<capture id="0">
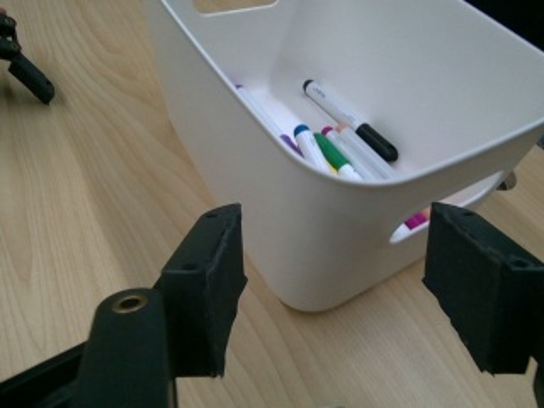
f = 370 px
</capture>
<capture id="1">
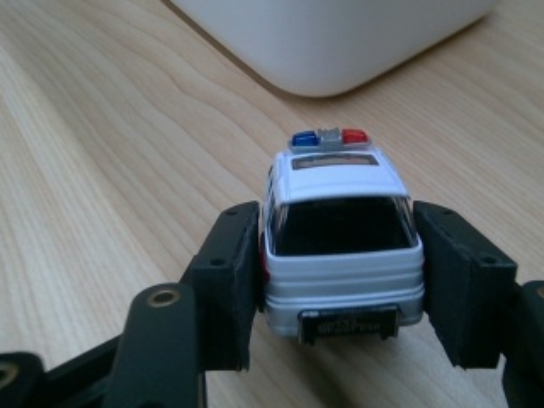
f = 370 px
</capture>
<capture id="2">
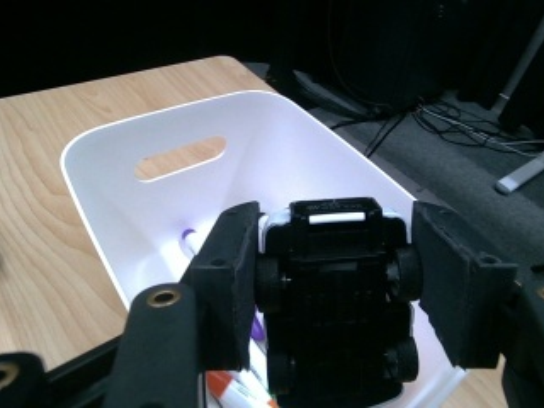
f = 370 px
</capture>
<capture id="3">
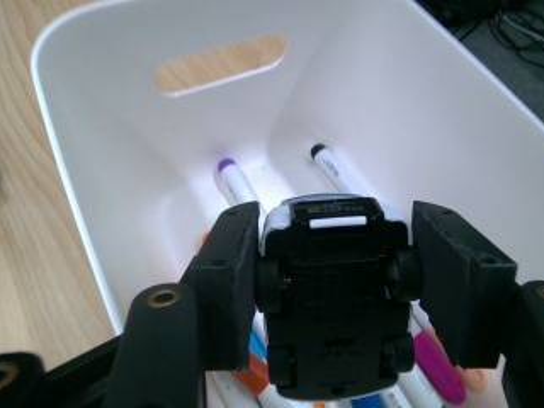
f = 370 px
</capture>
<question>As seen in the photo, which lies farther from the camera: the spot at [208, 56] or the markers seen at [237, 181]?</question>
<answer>spot at [208, 56]</answer>
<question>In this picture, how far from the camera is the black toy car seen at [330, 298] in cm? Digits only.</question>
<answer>9.3</answer>
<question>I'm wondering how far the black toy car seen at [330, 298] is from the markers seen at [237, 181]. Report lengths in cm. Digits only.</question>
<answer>20.1</answer>
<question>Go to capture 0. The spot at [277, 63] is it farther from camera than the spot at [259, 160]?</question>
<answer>Yep</answer>
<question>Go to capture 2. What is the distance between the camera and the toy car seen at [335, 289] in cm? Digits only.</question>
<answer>9.3</answer>
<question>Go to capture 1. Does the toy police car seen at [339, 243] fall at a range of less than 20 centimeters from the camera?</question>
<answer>Yep</answer>
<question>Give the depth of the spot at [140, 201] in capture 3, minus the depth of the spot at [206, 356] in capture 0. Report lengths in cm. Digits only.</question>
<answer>19.5</answer>
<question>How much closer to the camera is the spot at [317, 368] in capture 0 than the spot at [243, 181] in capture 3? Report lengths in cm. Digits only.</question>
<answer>5.7</answer>
